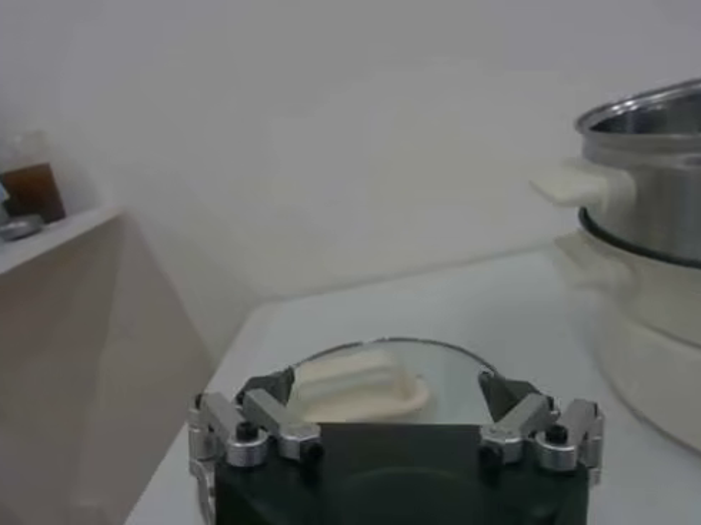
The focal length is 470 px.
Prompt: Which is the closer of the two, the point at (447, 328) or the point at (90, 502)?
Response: point at (447, 328)

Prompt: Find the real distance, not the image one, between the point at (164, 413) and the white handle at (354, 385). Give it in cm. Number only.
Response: 61.6

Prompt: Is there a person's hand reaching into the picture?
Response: No, there is no hand anywhere in view.

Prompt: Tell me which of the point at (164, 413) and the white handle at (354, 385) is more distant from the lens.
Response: point at (164, 413)

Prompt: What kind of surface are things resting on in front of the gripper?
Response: They are resting on a plain white surface next to a pale wall.

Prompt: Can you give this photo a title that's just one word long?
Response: Cookware

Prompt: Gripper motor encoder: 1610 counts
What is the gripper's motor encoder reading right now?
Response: 1610 counts

